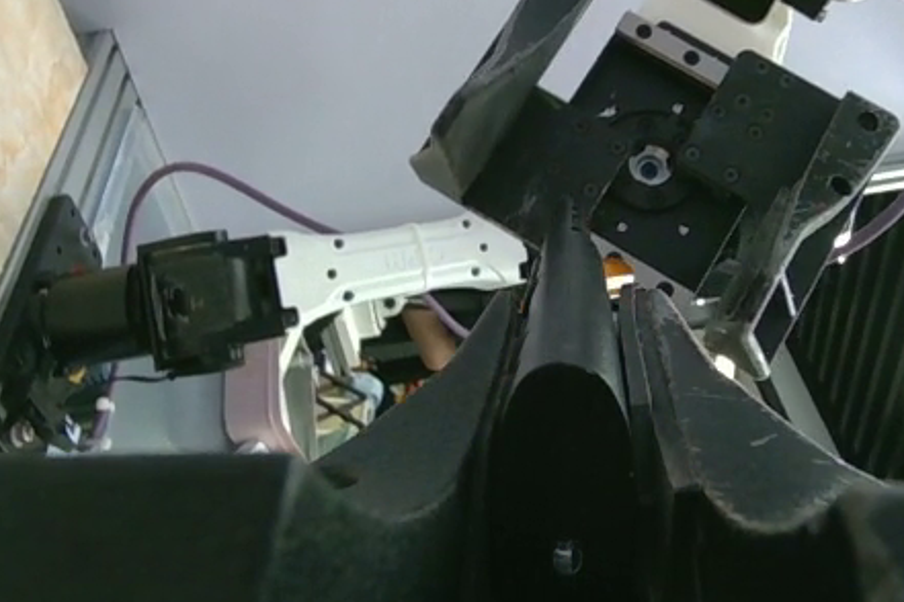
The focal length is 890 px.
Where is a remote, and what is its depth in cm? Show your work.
Position in the image: (562, 396)
Opposite edges: (495, 439), (628, 439)
Apparent span = 628 − 495 = 133 px
Physical span ≈ 1.3 cm
Depth = focal length × physical span / apparent span = 890 × 1.3 / 133 = 8.7 cm
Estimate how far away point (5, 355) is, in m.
0.511
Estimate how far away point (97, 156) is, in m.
0.713
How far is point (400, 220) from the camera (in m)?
0.979
